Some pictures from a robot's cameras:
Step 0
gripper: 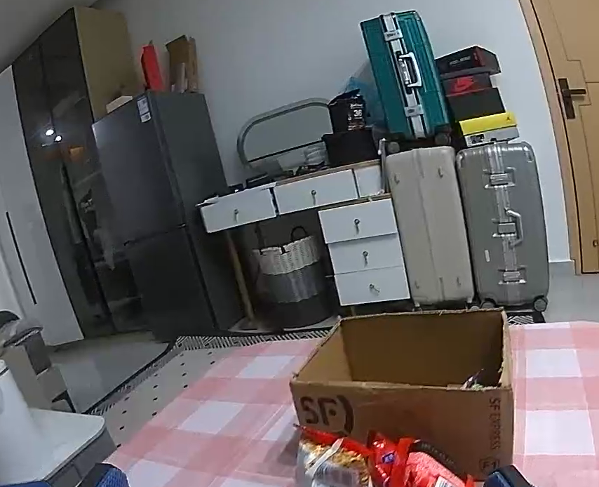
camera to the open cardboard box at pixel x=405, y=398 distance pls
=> 0.33 m
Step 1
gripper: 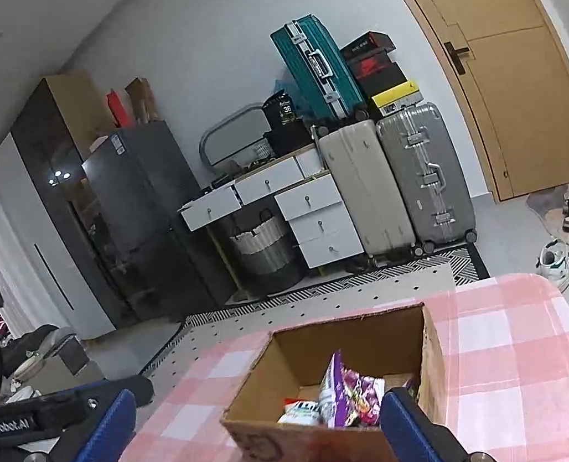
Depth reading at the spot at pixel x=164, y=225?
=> 2.27 m
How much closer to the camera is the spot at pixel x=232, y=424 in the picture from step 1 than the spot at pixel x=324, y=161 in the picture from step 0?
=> 1.97 m
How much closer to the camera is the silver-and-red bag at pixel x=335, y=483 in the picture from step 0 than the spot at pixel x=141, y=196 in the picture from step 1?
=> 1.97 m
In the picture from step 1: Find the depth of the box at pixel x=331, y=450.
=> 0.24 m
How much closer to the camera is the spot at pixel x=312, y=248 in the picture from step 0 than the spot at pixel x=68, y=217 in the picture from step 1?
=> 0.39 m
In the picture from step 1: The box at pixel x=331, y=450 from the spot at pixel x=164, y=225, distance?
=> 2.22 m
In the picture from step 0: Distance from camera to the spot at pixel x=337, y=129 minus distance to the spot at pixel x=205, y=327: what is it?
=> -0.43 m
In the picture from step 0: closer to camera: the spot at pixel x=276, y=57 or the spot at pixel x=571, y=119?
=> The spot at pixel x=571, y=119
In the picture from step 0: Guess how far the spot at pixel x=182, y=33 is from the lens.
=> 2.62 m
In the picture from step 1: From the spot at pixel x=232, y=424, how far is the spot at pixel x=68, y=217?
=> 3.06 m
